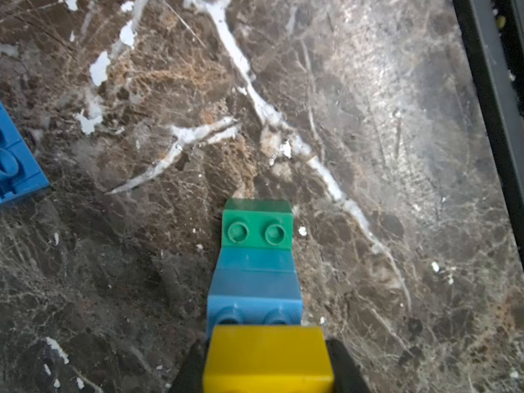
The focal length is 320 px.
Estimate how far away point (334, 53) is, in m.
0.146
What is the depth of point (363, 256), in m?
0.163
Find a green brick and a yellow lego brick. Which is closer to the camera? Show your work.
Green brick: pixel (257, 221), depth ≈ 13.7 cm
Yellow lego brick: pixel (267, 372), depth ≈ 7.6 cm
Depths: 7.6 < 13.7
Answer: yellow lego brick
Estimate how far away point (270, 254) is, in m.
0.132
